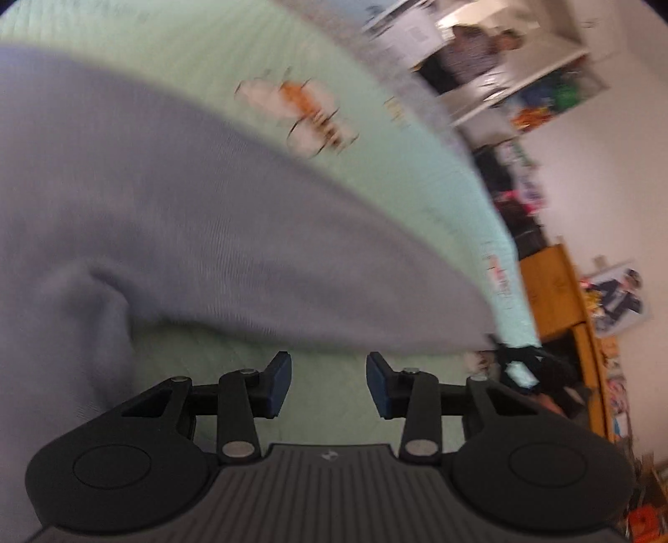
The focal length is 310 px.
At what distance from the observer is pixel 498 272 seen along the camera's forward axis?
648mm

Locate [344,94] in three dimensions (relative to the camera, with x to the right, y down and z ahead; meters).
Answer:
(0.026, -0.303, 0.435)

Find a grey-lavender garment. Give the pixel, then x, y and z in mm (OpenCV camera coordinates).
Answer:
(175, 217), at (-89, -38, 162)

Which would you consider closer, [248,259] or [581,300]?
[248,259]

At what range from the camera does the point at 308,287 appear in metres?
0.215

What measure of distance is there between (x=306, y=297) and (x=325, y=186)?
12.4 cm

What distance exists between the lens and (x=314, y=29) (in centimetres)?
52.2

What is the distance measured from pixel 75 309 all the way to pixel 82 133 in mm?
112

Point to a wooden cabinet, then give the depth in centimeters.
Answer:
(555, 292), 113.1 centimeters

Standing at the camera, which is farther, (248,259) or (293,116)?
(293,116)

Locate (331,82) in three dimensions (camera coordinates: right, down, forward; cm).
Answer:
(0.4, -31.8, 42.0)

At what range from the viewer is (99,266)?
0.121 metres

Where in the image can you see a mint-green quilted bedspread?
(259, 54)

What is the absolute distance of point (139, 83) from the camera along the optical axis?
17.0 cm

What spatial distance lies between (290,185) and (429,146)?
56.0cm

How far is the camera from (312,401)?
17.8 cm

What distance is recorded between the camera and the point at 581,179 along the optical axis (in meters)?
1.487

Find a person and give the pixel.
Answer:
(471, 54)

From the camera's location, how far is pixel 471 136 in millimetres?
2177

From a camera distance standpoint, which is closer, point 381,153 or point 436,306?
point 436,306

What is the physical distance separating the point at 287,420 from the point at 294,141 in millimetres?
244
